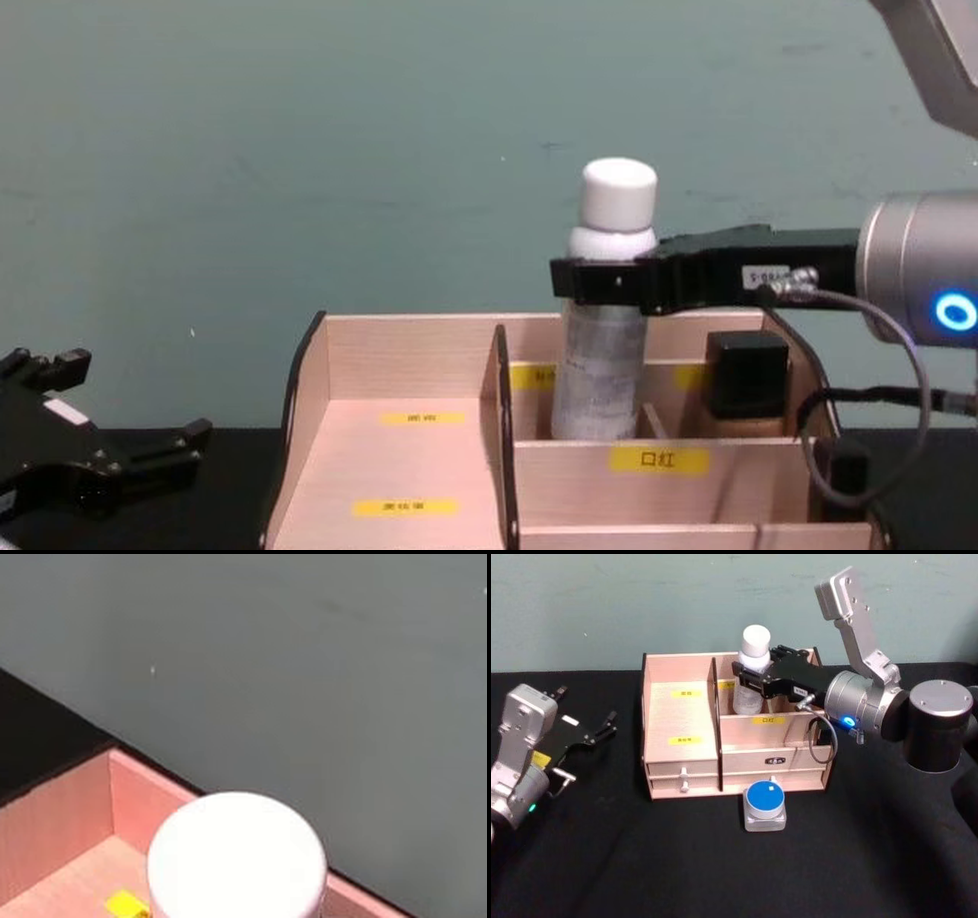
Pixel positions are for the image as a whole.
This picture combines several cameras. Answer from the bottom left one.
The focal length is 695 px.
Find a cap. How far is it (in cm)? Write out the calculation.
Pixel: (234, 873)
Endpoints: (150, 898), (322, 898)
Size in pixels = 322 − 150 = 172 px
Actual size ≈ 3.1 cm
Depth = focal length × actual size ÷ size in pixels = 695 × 3.1 ÷ 172 = 12.5 cm
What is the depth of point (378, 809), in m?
0.436
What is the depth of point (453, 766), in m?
0.387
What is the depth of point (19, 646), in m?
0.669
